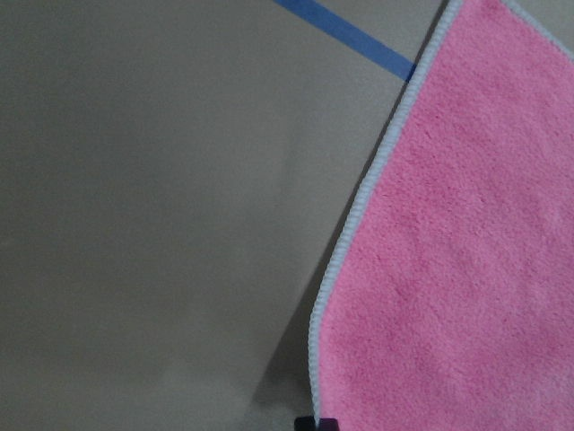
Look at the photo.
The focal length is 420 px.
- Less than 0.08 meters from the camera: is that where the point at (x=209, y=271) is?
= No
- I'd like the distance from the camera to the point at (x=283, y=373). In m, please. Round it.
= 0.18
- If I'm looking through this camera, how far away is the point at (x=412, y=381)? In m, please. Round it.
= 0.19
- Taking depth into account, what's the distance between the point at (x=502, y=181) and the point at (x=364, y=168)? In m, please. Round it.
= 0.07
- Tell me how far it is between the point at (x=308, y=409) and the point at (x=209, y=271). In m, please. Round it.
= 0.08
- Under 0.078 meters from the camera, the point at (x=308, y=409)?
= No
